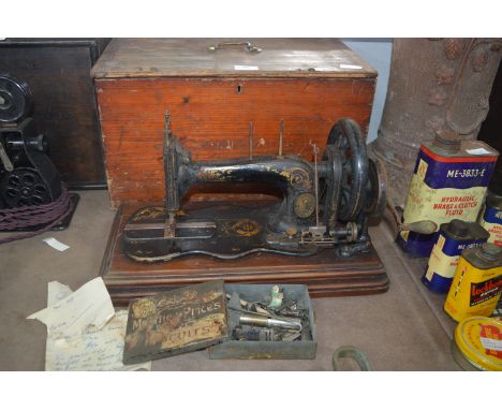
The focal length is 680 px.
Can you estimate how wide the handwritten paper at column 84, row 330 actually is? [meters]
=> 0.155
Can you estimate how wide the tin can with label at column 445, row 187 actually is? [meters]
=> 0.116
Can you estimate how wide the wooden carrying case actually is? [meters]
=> 0.445
